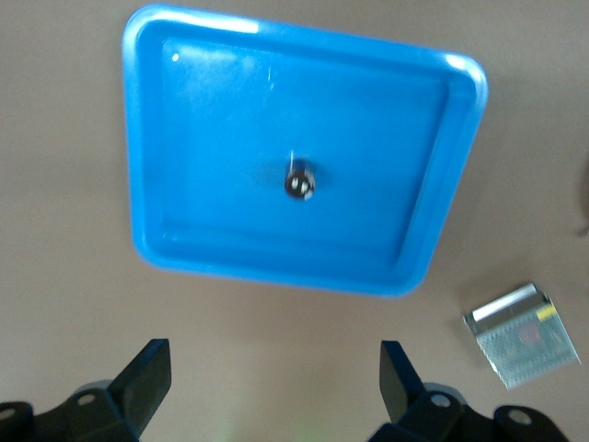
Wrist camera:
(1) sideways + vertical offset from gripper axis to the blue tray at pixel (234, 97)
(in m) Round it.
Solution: left by 0.05 metres, up by 0.17 metres
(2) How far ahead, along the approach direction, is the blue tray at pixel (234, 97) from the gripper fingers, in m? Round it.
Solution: approximately 0.21 metres
